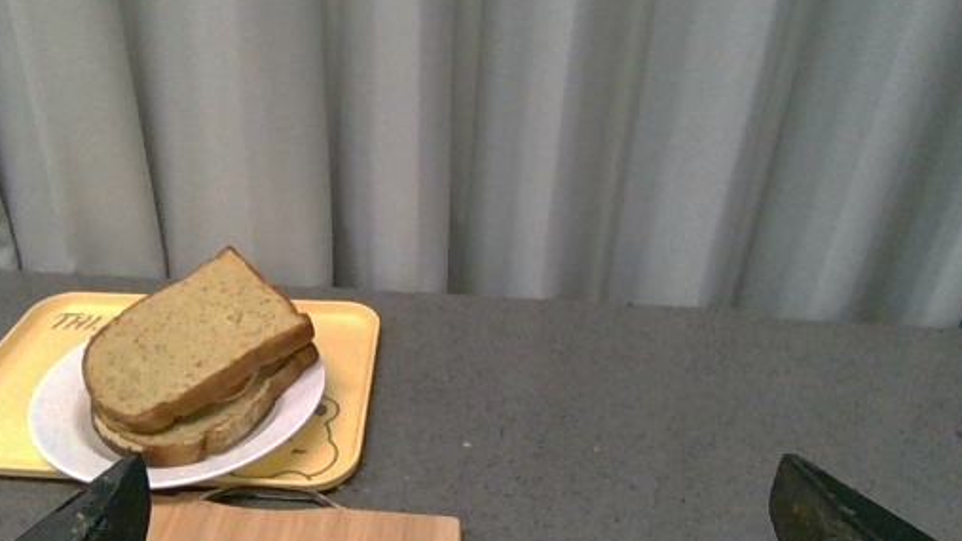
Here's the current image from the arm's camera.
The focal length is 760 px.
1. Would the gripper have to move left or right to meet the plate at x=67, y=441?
Left for the plate at x=67, y=441.
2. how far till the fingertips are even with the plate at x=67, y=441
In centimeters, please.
30.2 cm from the fingertips.
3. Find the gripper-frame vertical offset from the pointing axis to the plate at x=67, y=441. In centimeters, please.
The gripper should go 25.3 cm down.
